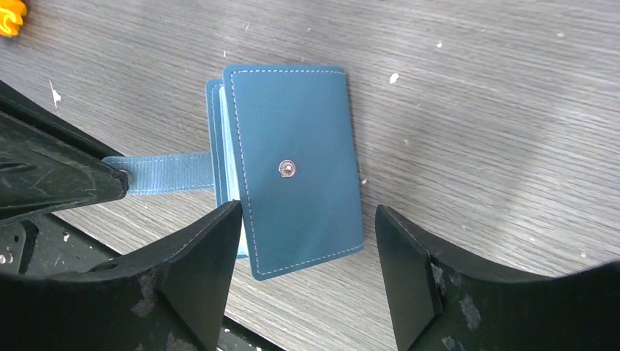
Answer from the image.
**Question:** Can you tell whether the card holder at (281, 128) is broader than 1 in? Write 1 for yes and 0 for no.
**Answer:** 1

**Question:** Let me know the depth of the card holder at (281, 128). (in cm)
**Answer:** Somewhere near 15.6 cm.

